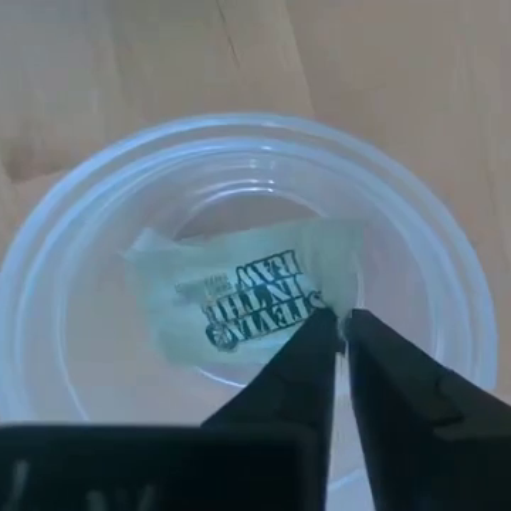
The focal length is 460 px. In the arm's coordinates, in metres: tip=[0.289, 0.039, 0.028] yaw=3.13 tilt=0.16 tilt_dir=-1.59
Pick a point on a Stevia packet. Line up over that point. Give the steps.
Stevia packet: pixel (246, 295)
Where the gripper would land: (328, 292)
Gap right in the image ~ -0.024 m
Gap up in the image ~ 0.002 m
Image right, in the arm's axes = (cos(yaw), sin(yaw)) = (cos(3.13), sin(3.13)) = (-1.000, 0.012)
Image up, in the arm's axes = (-sin(yaw), cos(yaw)) = (-0.012, -1.000)
Move = gap right * image right + gap up * image up = -0.024 * (-1.000, 0.012) + 0.002 * (-0.012, -1.000) = (0.024, -0.002) m
New position = tip + move = (0.289, 0.039) + (0.024, -0.002) = (0.313, 0.037) m
Length of the move = sqrt(0.024**2 + (-0.002)**2) = 0.024 m
Lined up before the move (within 0.02 m)? 0.024 >= 0.02, so no
